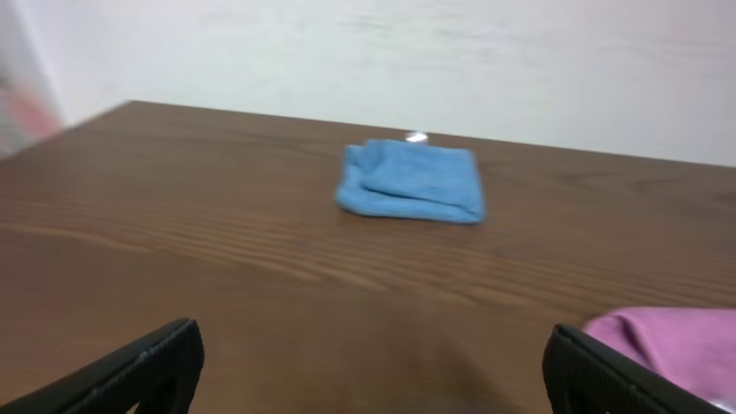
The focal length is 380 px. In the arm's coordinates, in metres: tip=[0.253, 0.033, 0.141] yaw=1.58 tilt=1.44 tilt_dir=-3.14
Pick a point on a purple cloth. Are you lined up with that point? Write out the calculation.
Purple cloth: at (679, 339)
Going straight down, the gripper lands: below the image
Offset right in the image ≈ 0.246 m
Offset up in the image ≈ 0.121 m
Image right, in the arm's axes = (cos(yaw), sin(yaw)) = (cos(1.58), sin(1.58)) = (-0.009, 1.000)
Image up, in the arm's axes = (-sin(yaw), cos(yaw)) = (-1.000, -0.009)
Move = offset right × image right + offset up × image up = 0.246 × (-0.009, 1.000) + 0.121 × (-1.000, -0.009) = (-0.123, 0.245) m
Target = tip + move = (0.253, 0.033) + (-0.123, 0.245) = (0.130, 0.278) m
Distance to move = √((-0.123)² + 0.245²) = 0.274 m
Lined up (within 0.02 m)? 0.274 ≥ 0.02, so no
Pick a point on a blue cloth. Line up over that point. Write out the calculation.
Blue cloth: at (409, 179)
Going straight down, the gripper lands: below the image
Offset right in the image ≈ 0.051 m
Offset up in the image ≈ 0.308 m
Image right, in the arm's axes = (cos(yaw), sin(yaw)) = (cos(1.58), sin(1.58)) = (-0.009, 1.000)
Image up, in the arm's axes = (-sin(yaw), cos(yaw)) = (-1.000, -0.009)
Move = offset right × image right + offset up × image up = 0.051 × (-0.009, 1.000) + 0.308 × (-1.000, -0.009) = (-0.308, 0.048) m
Target = tip + move = (0.253, 0.033) + (-0.308, 0.048) = (-0.055, 0.081) m
Distance to move = √((-0.308)² + 0.048²) = 0.312 m
Lined up to begin with (within 0.02 m)? 0.312 ≥ 0.02, so no
